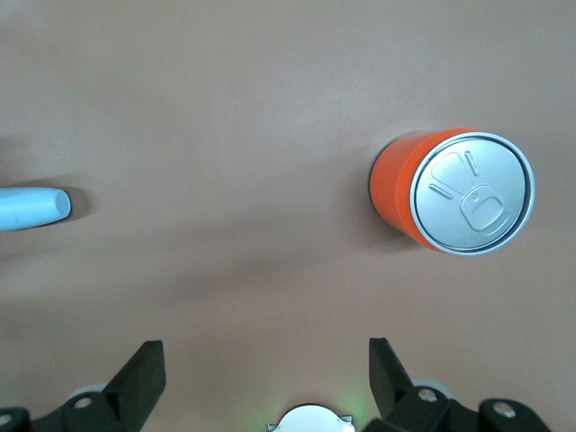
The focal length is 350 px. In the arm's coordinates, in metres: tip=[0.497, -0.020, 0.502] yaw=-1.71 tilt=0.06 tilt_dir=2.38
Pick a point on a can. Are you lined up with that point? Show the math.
Can: at (454, 188)
Spot straight below the gripper: (291, 205)
Error right in the picture ≈ 0.220 m
Error up in the picture ≈ 0.046 m
Picture right, in the arm's axes = (cos(yaw), sin(yaw)) = (cos(-1.71), sin(-1.71)) = (-0.139, -0.990)
Picture up, in the arm's axes = (-sin(yaw), cos(yaw)) = (0.990, -0.139)
Move = error right · picture right + error up · picture up = 0.220 · (-0.139, -0.990) + 0.046 · (0.990, -0.139) = (0.015, -0.224) m
Goal = tip + move = (0.497, -0.020) + (0.015, -0.224) = (0.512, -0.244) m
Length of the move = √(0.015² + (-0.224)²) = 0.225 m
Lined up (within 0.02 m)? 0.225 ≥ 0.02, so no
